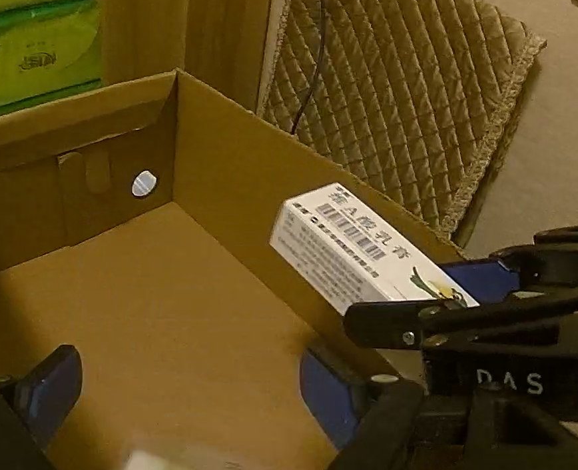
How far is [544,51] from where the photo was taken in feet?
1.937

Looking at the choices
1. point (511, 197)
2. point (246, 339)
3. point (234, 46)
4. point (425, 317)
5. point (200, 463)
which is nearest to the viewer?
point (425, 317)

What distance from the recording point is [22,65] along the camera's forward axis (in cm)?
36.3

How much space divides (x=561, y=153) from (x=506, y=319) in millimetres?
610

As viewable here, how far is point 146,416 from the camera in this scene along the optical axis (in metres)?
0.282

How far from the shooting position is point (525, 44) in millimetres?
554

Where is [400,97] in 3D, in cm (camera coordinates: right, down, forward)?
(16.8, -19.8, 69.8)

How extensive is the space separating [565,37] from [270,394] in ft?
1.935

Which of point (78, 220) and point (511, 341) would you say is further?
point (78, 220)

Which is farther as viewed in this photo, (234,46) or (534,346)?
(234,46)

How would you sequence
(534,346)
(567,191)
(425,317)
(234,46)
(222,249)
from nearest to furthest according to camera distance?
(534,346) < (425,317) < (222,249) < (567,191) < (234,46)

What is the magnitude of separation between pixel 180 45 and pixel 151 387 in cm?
62.9

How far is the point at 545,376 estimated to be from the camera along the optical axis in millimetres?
105

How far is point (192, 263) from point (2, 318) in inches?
6.04

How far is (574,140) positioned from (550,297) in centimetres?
59.4

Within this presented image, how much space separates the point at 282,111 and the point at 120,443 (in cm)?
68.0

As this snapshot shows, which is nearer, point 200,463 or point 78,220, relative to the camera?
point 200,463

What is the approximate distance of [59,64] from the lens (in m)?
0.386

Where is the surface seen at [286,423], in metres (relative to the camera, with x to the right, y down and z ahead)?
(0.001, 0.119, 0.300)

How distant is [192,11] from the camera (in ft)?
2.432

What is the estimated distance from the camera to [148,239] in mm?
400

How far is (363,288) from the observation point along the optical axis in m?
0.200

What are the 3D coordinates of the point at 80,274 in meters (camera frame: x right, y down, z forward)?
(-0.158, 0.030, 0.355)
